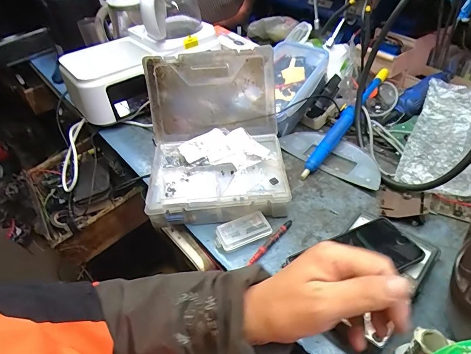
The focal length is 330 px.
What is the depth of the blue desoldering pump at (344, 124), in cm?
67.1
